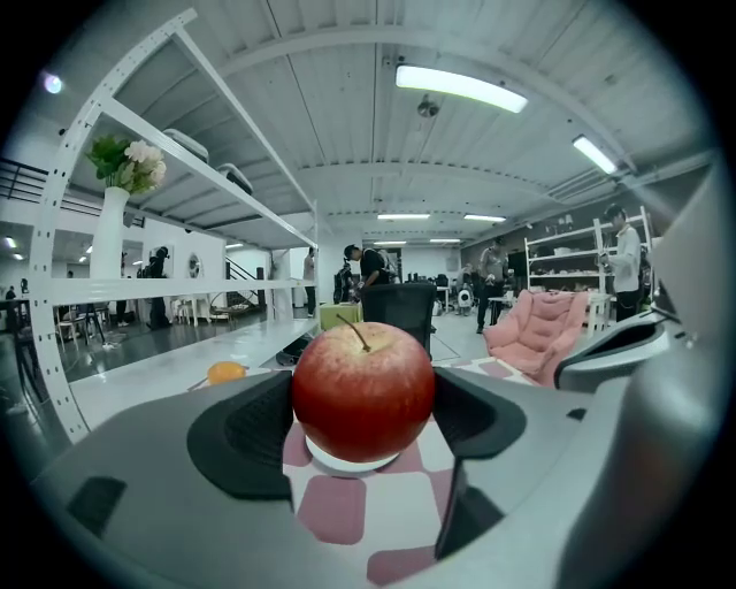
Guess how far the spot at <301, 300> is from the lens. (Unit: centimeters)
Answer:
I'd say 500.3 cm.
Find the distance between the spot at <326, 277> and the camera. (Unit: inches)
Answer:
That's 205.8 in.
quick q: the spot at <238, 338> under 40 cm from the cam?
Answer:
No
